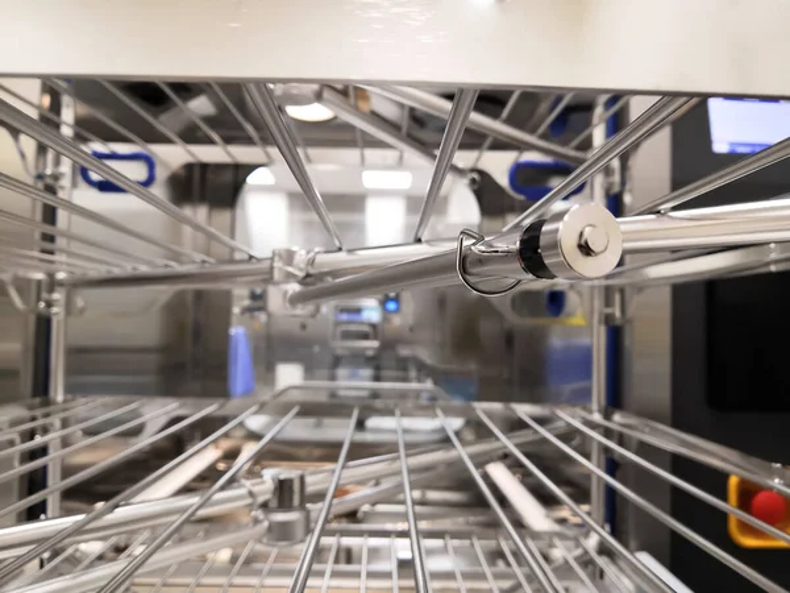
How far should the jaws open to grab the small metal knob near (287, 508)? 1.7 inches
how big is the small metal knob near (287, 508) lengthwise 2.8 inches
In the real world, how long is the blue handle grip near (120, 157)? 4.1 inches
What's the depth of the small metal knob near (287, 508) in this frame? 23.7 inches
